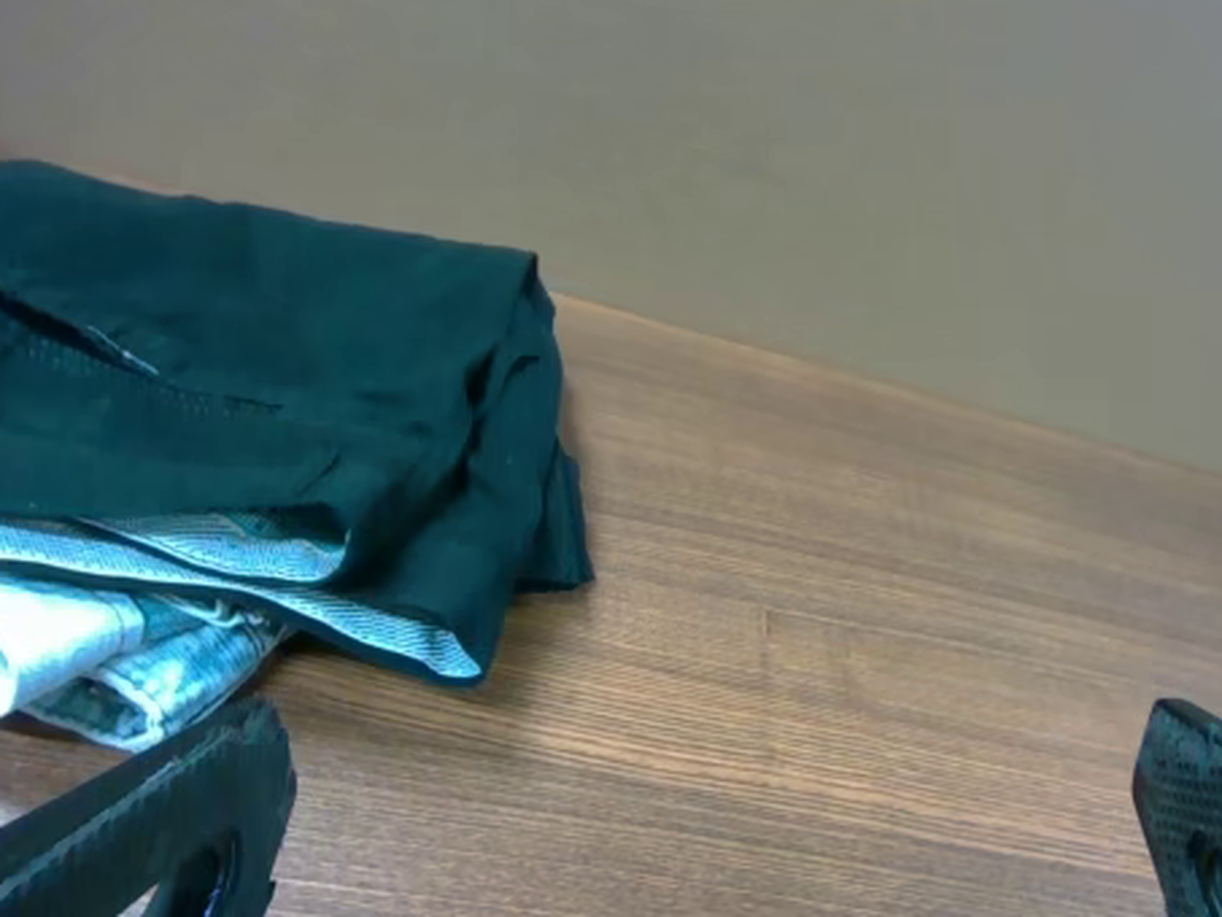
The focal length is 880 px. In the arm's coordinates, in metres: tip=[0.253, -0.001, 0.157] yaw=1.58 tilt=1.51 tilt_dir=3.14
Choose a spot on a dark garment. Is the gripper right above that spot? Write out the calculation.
Dark garment: pixel (141, 354)
Spot straight below the gripper: below the image
Error right in the image ≈ -0.181 m
Error up in the image ≈ 0.211 m
Image right, in the arm's axes = (cos(yaw), sin(yaw)) = (cos(1.58), sin(1.58)) = (-0.009, 1.000)
Image up, in the arm's axes = (-sin(yaw), cos(yaw)) = (-1.000, -0.009)
Move = error right × image right + error up × image up = -0.181 × (-0.009, 1.000) + 0.211 × (-1.000, -0.009) = (-0.209, -0.183) m
Goal = tip + move = (0.253, -0.001) + (-0.209, -0.183) = (0.044, -0.184) m
Distance to move = √((-0.209)² + (-0.183)²) = 0.278 m
Lined up (within 0.02 m)? 0.278 ≥ 0.02, so no
